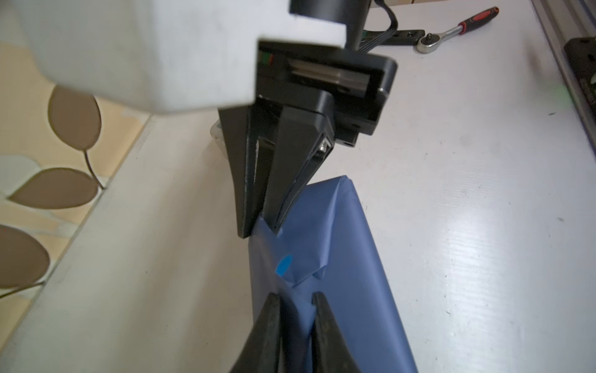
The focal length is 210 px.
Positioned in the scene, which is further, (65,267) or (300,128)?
(65,267)

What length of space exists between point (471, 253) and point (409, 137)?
15.6 centimetres

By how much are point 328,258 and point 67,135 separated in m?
0.484

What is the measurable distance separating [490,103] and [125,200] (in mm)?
593

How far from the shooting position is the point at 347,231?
124 mm

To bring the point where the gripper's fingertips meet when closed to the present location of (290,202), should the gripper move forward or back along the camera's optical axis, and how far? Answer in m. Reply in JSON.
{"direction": "forward", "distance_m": 0.020}

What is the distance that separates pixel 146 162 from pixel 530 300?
1.840 ft

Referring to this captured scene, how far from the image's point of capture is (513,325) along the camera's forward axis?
19.4 cm

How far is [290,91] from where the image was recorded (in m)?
0.094

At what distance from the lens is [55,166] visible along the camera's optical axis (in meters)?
0.341

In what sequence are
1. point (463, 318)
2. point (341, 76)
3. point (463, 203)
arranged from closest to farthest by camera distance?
point (341, 76)
point (463, 318)
point (463, 203)

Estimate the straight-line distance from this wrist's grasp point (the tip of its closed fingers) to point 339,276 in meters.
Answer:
0.031

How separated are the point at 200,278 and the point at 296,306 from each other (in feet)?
0.800

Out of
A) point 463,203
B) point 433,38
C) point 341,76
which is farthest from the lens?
point 433,38

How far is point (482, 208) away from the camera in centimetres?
24.2

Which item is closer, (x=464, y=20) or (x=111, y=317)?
(x=111, y=317)

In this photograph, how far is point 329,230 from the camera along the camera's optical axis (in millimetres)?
125

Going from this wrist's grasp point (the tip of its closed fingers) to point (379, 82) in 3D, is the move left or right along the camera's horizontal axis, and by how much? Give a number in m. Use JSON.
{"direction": "right", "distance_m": 0.036}

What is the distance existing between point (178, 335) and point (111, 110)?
41.3cm

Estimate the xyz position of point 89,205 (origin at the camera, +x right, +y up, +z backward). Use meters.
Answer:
(-0.390, -0.034, -0.387)

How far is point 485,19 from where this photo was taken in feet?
1.163

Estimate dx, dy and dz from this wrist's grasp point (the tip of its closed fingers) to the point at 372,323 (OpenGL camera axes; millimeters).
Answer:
(37, -12, -7)

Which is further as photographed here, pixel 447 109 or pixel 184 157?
pixel 184 157

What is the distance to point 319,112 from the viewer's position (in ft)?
0.296

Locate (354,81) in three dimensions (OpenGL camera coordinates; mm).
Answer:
(25, 43, -92)

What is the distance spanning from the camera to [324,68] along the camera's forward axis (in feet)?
0.308

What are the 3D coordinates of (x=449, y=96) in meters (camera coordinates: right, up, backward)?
(0.232, 0.128, -0.317)
